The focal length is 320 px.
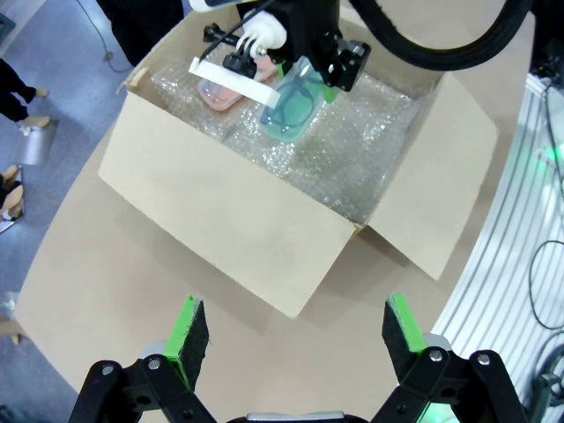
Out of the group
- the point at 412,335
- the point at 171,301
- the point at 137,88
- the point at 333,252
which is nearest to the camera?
the point at 412,335

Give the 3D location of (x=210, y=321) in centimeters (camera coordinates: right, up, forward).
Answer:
(-9.8, -14.4, 41.5)

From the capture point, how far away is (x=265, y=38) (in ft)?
0.74

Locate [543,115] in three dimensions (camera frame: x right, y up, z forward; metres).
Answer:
(0.671, 0.260, 0.591)

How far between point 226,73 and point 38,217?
6.033ft

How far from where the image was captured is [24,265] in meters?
1.42

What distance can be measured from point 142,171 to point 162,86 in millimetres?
134

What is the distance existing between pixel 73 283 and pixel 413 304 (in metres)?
0.52

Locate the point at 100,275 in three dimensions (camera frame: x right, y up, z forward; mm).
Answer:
(-281, -92, 437)

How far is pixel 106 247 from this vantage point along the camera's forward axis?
1.461 ft

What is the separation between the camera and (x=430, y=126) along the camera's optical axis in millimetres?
337

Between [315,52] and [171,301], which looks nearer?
[315,52]

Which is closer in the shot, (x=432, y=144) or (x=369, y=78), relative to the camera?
(x=432, y=144)

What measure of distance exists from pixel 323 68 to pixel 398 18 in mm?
337

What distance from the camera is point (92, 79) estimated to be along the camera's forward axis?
1.62m

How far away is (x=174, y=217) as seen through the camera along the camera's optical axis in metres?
0.38

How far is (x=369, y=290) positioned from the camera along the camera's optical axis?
0.41m

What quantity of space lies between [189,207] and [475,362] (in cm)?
34.1

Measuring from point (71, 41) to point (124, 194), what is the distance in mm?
2277

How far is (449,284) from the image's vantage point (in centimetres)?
40.4

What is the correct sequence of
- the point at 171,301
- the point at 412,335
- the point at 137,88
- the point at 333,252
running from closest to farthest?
the point at 412,335 → the point at 333,252 → the point at 137,88 → the point at 171,301

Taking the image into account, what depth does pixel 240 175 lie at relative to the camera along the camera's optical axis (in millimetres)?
348

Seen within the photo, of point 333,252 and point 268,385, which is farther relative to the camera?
point 268,385
